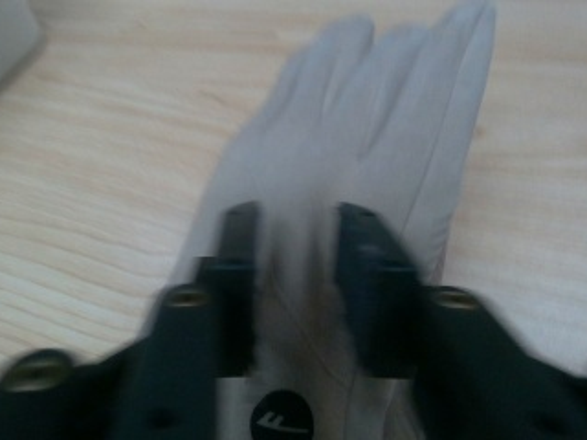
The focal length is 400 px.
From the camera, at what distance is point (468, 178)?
0.169 m

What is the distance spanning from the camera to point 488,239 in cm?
15.3

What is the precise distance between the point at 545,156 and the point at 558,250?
1.76 inches

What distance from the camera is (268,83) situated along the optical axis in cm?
21.3

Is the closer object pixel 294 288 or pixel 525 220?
pixel 294 288

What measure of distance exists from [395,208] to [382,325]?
0.057 m

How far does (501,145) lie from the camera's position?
17.7 cm

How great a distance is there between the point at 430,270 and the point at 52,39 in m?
0.285

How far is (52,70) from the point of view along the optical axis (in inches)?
9.44

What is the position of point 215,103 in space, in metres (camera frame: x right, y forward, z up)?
(-0.042, 0.209, 0.062)

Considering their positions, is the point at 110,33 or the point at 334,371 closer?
the point at 334,371

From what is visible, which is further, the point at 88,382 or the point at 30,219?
the point at 30,219

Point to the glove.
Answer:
[384, 138]

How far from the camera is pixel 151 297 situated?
14.8 centimetres

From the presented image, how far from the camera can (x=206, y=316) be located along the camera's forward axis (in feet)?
0.214

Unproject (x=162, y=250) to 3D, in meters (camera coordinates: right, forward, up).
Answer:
(-0.054, 0.160, -0.013)

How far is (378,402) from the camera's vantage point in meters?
0.093

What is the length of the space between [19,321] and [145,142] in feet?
0.327
